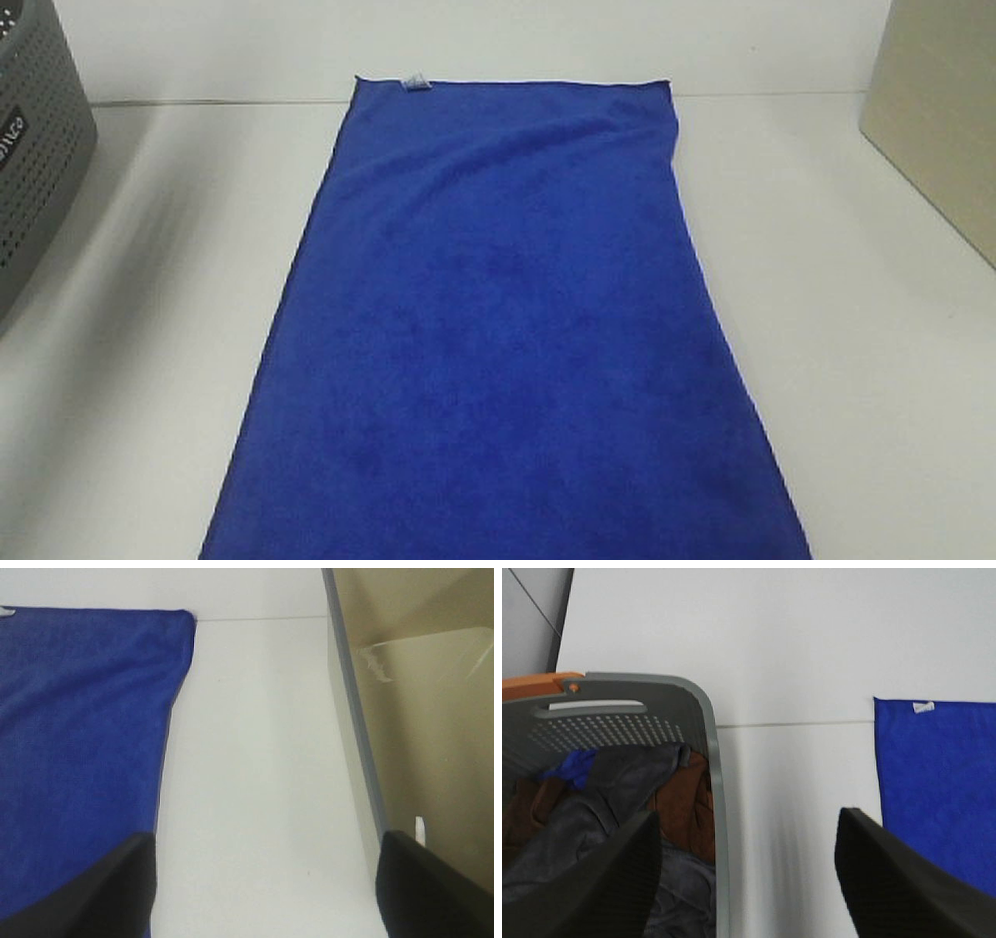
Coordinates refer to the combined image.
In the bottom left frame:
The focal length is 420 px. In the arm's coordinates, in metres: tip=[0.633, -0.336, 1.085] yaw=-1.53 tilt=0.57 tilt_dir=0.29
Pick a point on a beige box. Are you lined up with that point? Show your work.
Beige box: pixel (432, 735)
Spot straight below the gripper: (308, 838)
Error right in the picture ≈ 0.145 m
Error up in the picture ≈ 0.117 m
Picture right, in the arm's axes = (cos(yaw), sin(yaw)) = (cos(-1.53), sin(-1.53)) = (0.041, -0.999)
Picture up, in the arm's axes = (-sin(yaw), cos(yaw)) = (0.999, 0.041)
Move = error right × picture right + error up × picture up = 0.145 × (0.041, -0.999) + 0.117 × (0.999, 0.041) = (0.123, -0.140) m
New position = tip + move = (0.633, -0.336) + (0.123, -0.140) = (0.756, -0.476) m
Length of the move = √(0.123² + (-0.140)²) = 0.186 m
Lined up (within 0.02 m)? 0.186 ≥ 0.02, so no
